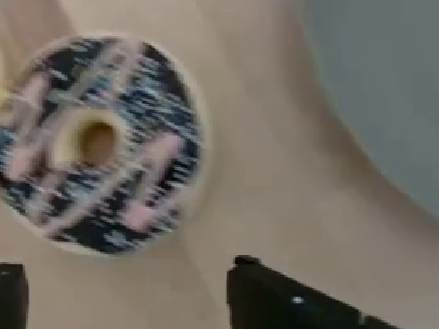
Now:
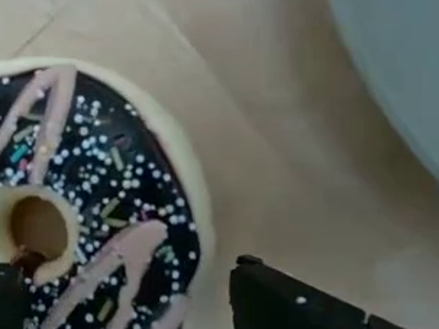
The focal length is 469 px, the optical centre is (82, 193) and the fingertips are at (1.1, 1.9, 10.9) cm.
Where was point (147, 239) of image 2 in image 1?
[170, 145]
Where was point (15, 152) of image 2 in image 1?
[98, 85]
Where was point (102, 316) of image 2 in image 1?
[132, 191]
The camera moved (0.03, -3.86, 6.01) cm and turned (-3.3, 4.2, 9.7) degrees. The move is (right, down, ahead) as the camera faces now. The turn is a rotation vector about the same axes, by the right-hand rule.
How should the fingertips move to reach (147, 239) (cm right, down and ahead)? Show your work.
Same point in image 1: (170, 145)
Lens distortion: small
With the camera's turn undone = (170, 145) rotated by (3.3, -4.2, -9.7) degrees = (124, 107)
Parallax in y = 107 - 239 = -132 px
Pixels from centre = 107 - 193 = -86 px
Depth = (focal length * move down - pixels from centre * move ahead) / parallax = (469 * (-3.86) - (-86) * 6.01) / (-132) = (-1810.34 - (-516.86)) / (-132) = -1293.48 / (-132) = 9.8 cm
Right of the camera = (x - centre x) * depth / focal length = (147 - 82) * 9.8 / 469 = 1.4 cm
Down from the camera = (y - centre y) * depth / focal length = (239 - 193) * 9.8 / 469 = 1.0 cm
Offset = (right, down, depth) - fingertips = (1.4, 1.0, 9.8) - (1.1, 1.9, 10.9) = (0.3, -0.9, -1.1) cm
Between the fingers? maybe
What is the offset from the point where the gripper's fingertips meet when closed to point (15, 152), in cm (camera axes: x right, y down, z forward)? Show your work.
Same point in image 1: (98, 85)
Lens distortion: small
With the camera's turn undone = (98, 85) rotated by (3.3, -4.2, -9.7) degrees = (43, 58)
Parallax in y = 58 - 152 = -94 px
Pixels from centre = 58 - 193 = -135 px
Depth = (focal length * move down - pixels from centre * move ahead) / parallax = (469 * (-3.86) - (-135) * 6.01) / (-94) = (-1810.34 - (-811.35)) / (-94) = -998.99 / (-94) = 10.6 cm
Right of the camera = (x - centre x) * depth / focal length = (15 - 82) * 10.6 / 469 = -1.5 cm
Down from the camera = (y - centre y) * depth / focal length = (152 - 193) * 10.6 / 469 = -0.9 cm
Offset = (right, down, depth) - fingertips = (-1.5, -0.9, 10.6) - (1.1, 1.9, 10.9) = (-2.6, -2.8, -0.3) cm
Between the fingers? no
